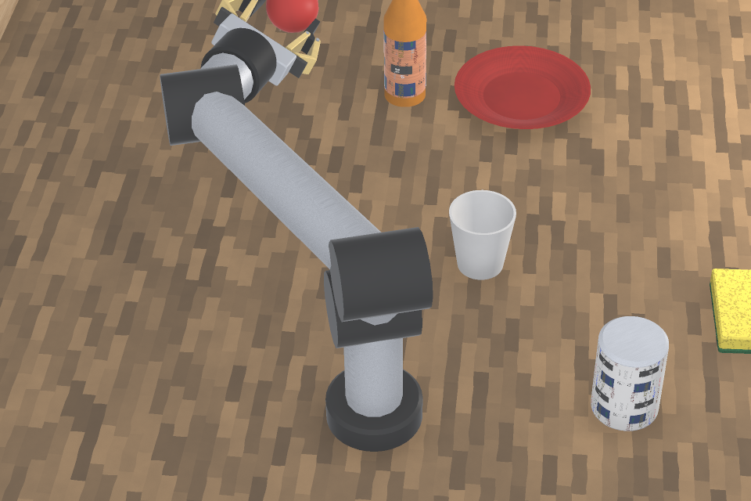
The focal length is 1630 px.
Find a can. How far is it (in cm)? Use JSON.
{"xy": [629, 373], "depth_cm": 170.0}
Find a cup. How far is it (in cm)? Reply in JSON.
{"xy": [481, 232], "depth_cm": 196.2}
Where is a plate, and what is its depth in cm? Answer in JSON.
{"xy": [522, 87], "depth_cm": 220.4}
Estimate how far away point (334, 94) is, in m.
2.204
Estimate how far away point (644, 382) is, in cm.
171.0
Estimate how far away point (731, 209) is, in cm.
202.6
